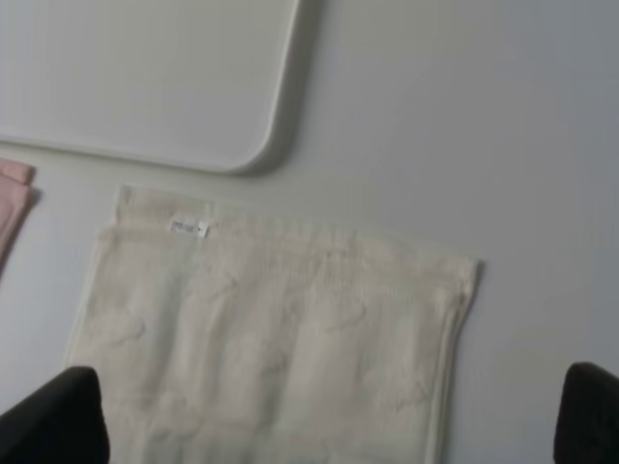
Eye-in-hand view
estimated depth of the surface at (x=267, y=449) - 37.6 centimetres
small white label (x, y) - (x=190, y=227)
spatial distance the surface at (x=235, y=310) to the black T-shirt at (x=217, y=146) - not visible
